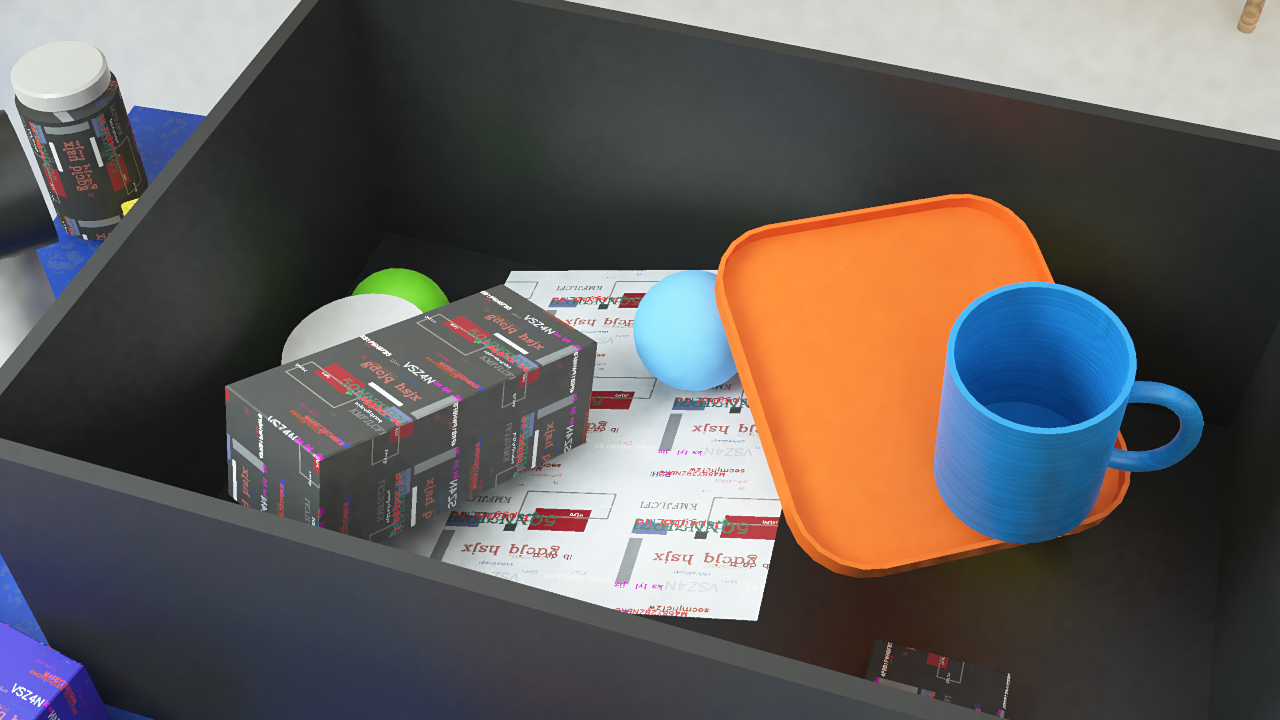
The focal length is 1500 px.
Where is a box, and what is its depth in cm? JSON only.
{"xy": [410, 416], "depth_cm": 70.4}
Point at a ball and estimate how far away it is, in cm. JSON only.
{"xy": [683, 332], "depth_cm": 79.7}
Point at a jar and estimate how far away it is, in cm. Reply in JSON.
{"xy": [79, 135], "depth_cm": 98.7}
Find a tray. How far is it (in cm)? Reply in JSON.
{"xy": [869, 369], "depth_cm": 78.9}
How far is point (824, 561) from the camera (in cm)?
73.3
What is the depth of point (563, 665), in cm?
62.8
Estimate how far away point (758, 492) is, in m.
0.762
